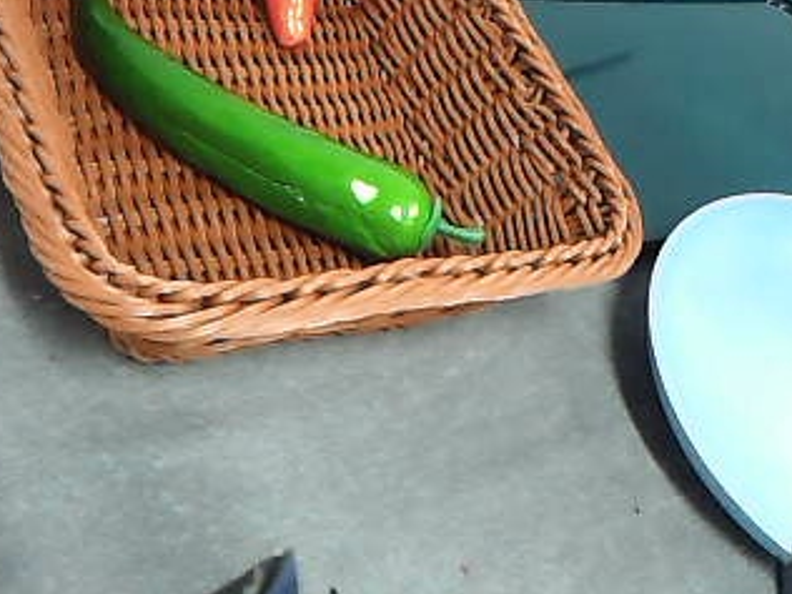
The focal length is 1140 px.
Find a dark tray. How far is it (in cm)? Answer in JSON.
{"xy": [720, 86], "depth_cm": 56.4}
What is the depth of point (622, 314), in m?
0.45
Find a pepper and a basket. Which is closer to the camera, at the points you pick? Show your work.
Pepper: at (364, 204), depth ≈ 36.8 cm
Basket: at (427, 68), depth ≈ 44.0 cm
Depths: 36.8 < 44.0
Answer: pepper
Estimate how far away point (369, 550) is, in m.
0.34
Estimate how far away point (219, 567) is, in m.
0.32
